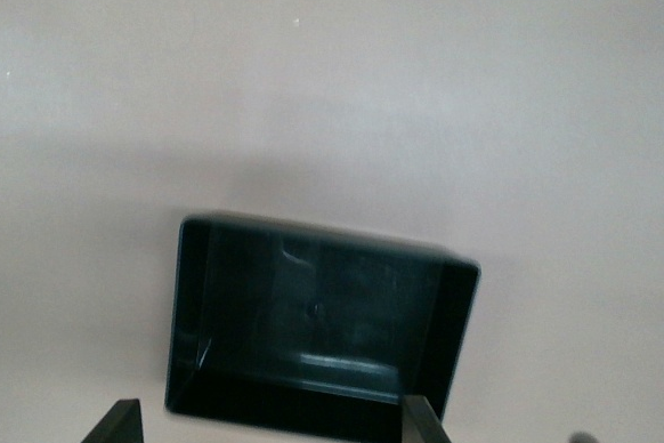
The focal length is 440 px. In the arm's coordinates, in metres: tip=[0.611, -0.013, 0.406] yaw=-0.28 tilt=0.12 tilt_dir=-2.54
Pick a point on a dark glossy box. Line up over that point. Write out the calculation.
Dark glossy box: pixel (305, 327)
Where the gripper would land: (314, 223)
Gap right in the picture ≈ -0.012 m
Gap up in the picture ≈ -0.138 m
Picture right, in the arm's axes = (cos(yaw), sin(yaw)) = (cos(-0.28), sin(-0.28)) = (0.961, -0.276)
Picture up, in the arm's axes = (-sin(yaw), cos(yaw)) = (0.276, 0.961)
Move = gap right × picture right + gap up × picture up = -0.012 × (0.961, -0.276) + (-0.138) × (0.276, 0.961) = (-0.050, -0.129) m
New position = tip + move = (0.611, -0.013) + (-0.050, -0.129) = (0.561, -0.142) m
Distance to move = √((-0.050)² + (-0.129)²) = 0.138 m
Lined up already (within 0.02 m)? 0.138 ≥ 0.02, so no
